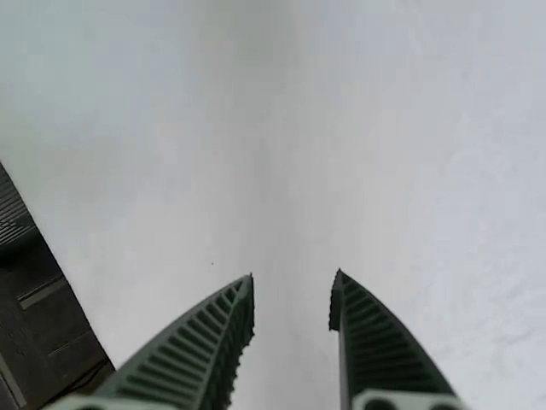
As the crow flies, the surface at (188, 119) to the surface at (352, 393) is 8 inches.
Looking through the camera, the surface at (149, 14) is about 10 inches away.
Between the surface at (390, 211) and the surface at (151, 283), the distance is 7 inches.
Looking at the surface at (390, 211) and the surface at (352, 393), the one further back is the surface at (390, 211).
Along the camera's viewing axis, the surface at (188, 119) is 10 inches out.
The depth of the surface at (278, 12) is 10 inches.
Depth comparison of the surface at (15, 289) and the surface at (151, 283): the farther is the surface at (15, 289).
